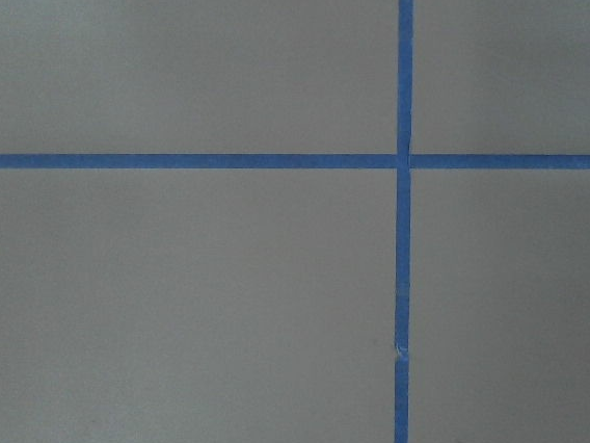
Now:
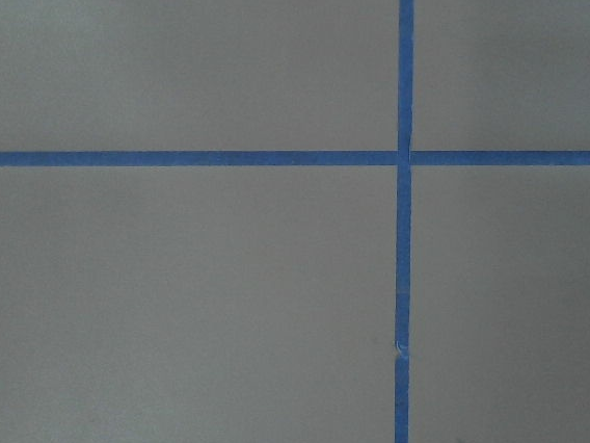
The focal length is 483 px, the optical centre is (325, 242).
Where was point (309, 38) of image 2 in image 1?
[309, 42]
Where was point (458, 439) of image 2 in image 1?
[457, 441]
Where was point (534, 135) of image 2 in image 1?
[533, 139]
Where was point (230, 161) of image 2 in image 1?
[230, 164]
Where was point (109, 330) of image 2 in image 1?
[110, 331]
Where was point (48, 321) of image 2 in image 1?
[50, 323]
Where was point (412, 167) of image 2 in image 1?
[412, 171]
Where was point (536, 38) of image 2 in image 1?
[535, 43]
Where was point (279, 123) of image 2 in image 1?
[280, 126]
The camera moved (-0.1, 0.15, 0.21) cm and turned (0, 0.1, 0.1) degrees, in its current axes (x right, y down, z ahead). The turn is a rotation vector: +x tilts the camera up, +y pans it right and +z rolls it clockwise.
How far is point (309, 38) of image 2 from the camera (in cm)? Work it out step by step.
Match in image 1: (309, 42)
Lens distortion: small
Corrected for the turn = (309, 42) rotated by (0, -0.1, -0.1) degrees = (308, 42)
Disparity in y = 42 - 38 = 4 px, too small to triangulate
Depth ~ 32.5 cm
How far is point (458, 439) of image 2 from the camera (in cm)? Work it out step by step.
Match in image 1: (457, 441)
Lens distortion: small
Corrected for the turn = (457, 441) rotated by (0, -0.1, -0.1) degrees = (456, 441)
Disparity in x = 456 - 458 = -2 px, too small to triangulate
Depth ~ 34.5 cm
